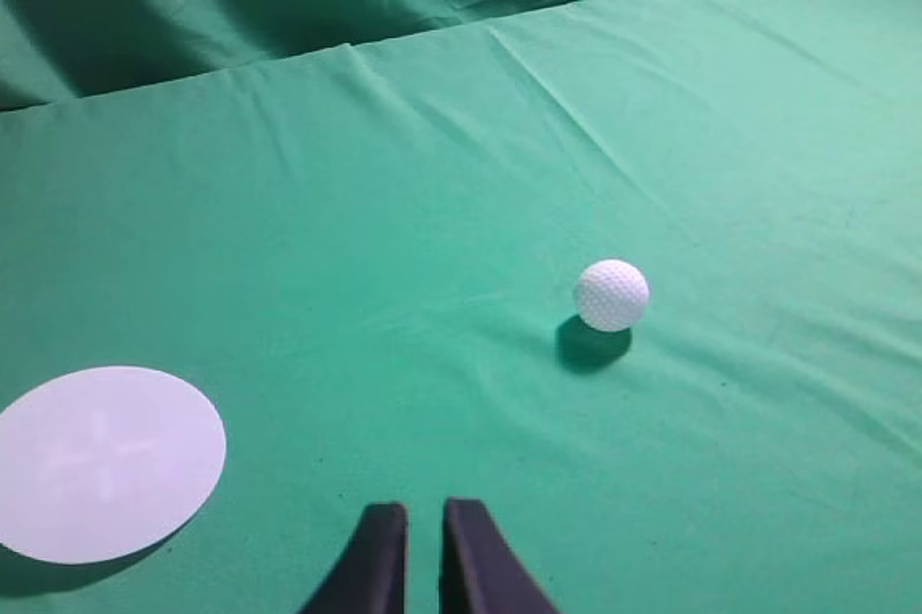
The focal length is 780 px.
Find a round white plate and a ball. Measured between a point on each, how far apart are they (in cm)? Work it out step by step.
Round white plate: at (104, 457), depth ≈ 39.3 cm
Ball: at (612, 290), depth ≈ 42.0 cm
Difference across the image ≈ 27.5 cm
Depth difference = 42.0 − 39.3 = 2.7 cm
Straight-line distance = √(difference across the image² + depth difference²) = √(27.5² + 2.7²) = 27.6 cm
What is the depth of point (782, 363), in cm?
42.3
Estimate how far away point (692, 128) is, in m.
0.589
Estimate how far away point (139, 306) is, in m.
0.481
